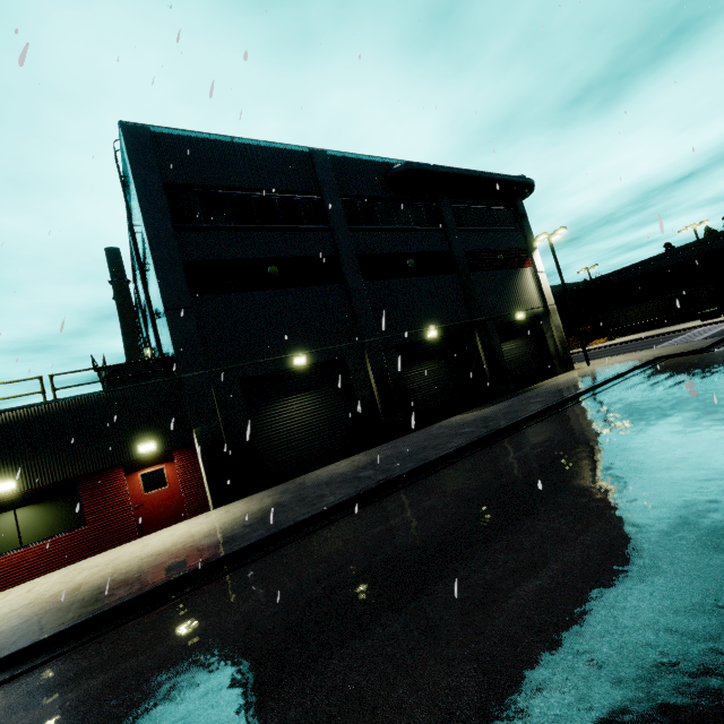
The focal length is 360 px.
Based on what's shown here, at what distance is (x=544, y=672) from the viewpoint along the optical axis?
3463mm

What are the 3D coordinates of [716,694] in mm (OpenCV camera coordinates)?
(2819, 2639, 2877)

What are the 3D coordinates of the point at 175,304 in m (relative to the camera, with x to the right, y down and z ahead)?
(-6.94, -2.13, 13.49)

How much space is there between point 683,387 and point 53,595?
1999 cm

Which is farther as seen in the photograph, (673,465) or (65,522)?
(65,522)

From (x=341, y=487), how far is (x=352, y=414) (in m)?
5.88

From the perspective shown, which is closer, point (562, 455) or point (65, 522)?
point (562, 455)

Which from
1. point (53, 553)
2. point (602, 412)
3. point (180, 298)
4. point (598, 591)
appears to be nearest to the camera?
point (598, 591)

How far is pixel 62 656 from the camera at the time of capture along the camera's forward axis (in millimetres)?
6168

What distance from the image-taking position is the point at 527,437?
39.8ft

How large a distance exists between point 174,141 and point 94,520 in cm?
1447

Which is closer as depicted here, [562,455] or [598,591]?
[598,591]

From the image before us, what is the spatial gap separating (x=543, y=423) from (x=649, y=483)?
22.9ft

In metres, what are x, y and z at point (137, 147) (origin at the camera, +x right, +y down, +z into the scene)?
(-8.62, -8.23, 13.90)

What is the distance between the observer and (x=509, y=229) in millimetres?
25672

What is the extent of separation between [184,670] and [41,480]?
9360mm

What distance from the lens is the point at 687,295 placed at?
45.3 m

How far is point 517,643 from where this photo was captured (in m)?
3.89

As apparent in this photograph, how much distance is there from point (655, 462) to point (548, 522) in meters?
3.19

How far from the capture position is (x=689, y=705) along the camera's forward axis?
2.85m

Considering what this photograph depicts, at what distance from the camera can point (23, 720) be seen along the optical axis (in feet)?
15.8

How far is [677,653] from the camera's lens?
3.30 m

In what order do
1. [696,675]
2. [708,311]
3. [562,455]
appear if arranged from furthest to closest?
[708,311] → [562,455] → [696,675]
